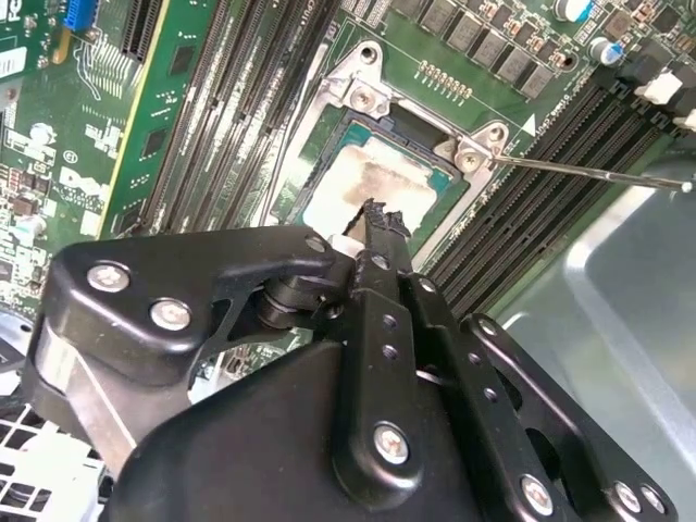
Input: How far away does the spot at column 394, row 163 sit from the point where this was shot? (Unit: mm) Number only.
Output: 161
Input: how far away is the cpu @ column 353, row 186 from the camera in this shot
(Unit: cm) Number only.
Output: 16.6
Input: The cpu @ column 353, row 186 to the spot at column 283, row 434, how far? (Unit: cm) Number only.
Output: 11.7
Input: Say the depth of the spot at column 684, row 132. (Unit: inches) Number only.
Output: 5.9
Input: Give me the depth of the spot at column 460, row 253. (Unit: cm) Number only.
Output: 19.0
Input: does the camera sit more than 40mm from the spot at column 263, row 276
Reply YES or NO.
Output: YES.
